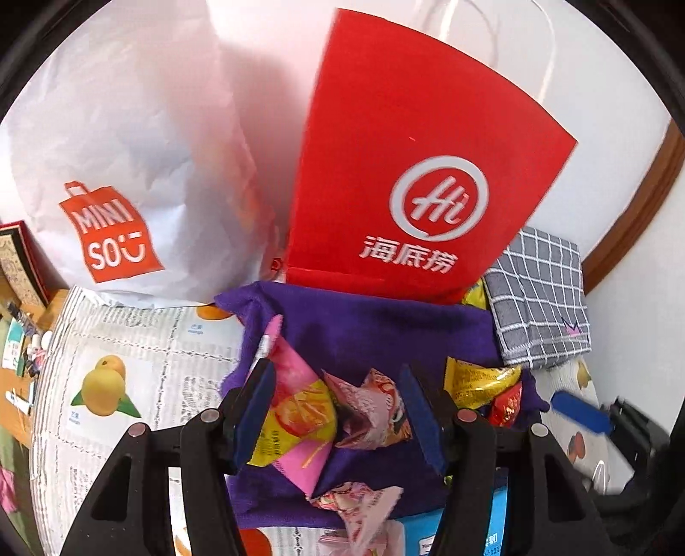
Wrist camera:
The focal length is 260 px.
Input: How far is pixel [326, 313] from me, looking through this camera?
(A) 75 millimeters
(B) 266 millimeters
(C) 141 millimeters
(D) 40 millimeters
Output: B
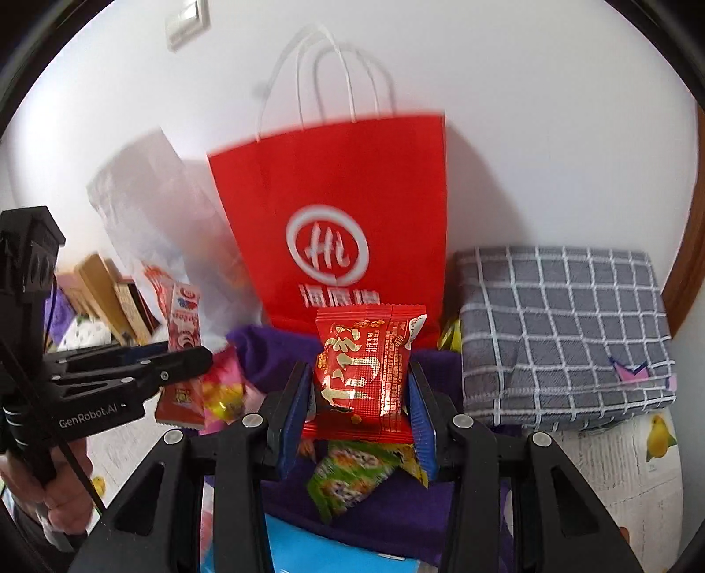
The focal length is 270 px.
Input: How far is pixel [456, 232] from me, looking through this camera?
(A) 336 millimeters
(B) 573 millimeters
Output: A
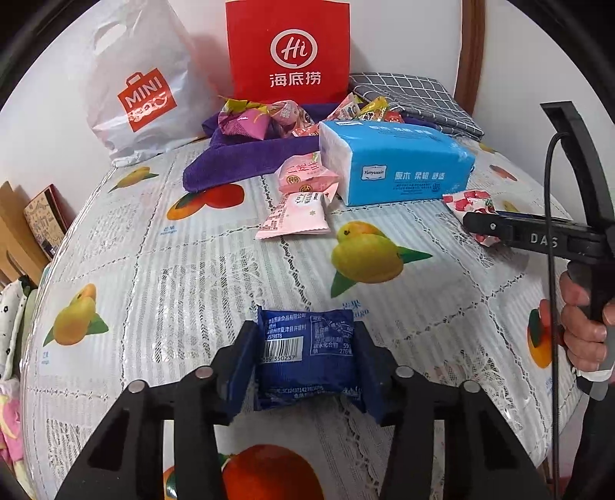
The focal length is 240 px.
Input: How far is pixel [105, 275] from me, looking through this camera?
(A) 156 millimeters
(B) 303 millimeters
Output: A
